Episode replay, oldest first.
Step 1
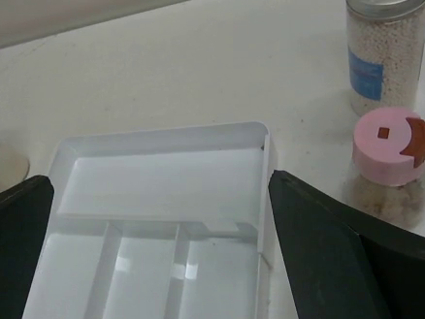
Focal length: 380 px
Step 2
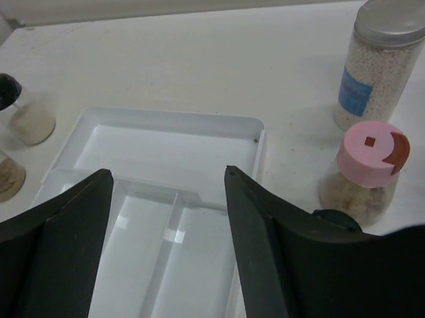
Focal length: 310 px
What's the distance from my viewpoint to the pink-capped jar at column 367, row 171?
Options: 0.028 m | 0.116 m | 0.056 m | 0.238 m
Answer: 0.238 m
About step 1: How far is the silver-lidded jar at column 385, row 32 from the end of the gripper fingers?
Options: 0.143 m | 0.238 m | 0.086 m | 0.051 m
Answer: 0.238 m
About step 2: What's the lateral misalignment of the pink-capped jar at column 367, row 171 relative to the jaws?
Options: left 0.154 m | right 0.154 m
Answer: right 0.154 m
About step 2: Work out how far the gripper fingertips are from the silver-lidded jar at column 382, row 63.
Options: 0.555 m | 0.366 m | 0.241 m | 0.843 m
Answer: 0.241 m
